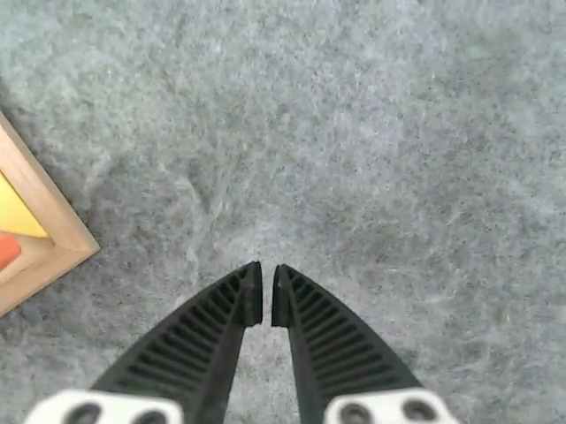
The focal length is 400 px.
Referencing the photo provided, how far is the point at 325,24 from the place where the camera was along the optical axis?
17.0 centimetres

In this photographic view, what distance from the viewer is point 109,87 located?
0.163 meters

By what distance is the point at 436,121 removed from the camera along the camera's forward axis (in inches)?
6.93

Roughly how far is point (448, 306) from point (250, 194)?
101 mm

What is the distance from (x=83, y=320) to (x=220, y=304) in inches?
3.48

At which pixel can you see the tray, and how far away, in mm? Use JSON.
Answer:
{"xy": [53, 252], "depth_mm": 159}

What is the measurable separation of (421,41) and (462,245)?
0.300 feet

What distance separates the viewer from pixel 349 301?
176 millimetres

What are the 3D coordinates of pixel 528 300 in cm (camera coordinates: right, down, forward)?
(10.7, 4.0, 18.2)

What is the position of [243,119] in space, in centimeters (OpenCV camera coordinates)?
(-2.0, -3.9, 16.8)

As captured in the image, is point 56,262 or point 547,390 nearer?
point 56,262

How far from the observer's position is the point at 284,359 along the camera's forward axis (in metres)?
0.176

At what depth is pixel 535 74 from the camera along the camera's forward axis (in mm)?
179

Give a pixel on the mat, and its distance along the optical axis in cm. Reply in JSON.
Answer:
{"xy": [371, 132], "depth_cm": 17.4}

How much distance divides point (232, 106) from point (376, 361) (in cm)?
11.9

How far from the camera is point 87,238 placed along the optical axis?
16.2 cm

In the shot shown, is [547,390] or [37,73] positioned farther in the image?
[547,390]

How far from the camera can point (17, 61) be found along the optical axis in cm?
15.9
